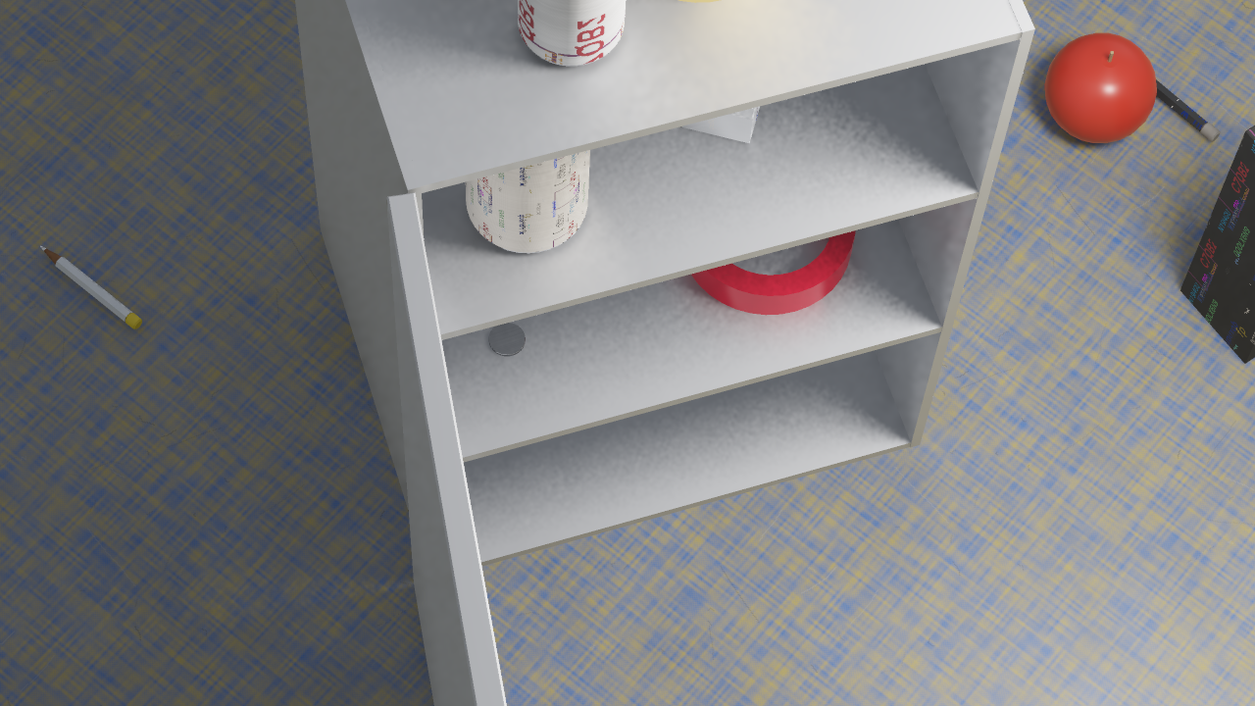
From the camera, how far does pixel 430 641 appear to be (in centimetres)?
179.1

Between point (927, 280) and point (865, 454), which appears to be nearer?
point (927, 280)

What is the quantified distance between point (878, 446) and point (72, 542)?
51.3 centimetres

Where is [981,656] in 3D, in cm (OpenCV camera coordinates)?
(22.0, 18.8, 192.5)

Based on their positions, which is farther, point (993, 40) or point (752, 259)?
point (752, 259)

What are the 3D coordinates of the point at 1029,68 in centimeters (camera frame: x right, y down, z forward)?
(27.5, -19.5, 212.2)

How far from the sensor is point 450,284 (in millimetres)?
1659

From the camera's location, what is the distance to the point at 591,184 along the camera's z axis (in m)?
1.690

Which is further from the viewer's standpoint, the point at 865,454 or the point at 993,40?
the point at 865,454

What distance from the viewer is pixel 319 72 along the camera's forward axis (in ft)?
5.822

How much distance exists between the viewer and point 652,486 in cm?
196.2

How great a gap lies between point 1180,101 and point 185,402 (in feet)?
2.292

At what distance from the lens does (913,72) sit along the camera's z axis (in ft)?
5.676

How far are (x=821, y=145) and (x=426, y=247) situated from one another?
0.739ft

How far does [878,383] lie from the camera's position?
2.001m

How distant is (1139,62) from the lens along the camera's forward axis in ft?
6.732

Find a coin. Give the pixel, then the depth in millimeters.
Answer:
[507, 339], 1823 millimeters

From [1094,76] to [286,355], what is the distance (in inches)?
22.05
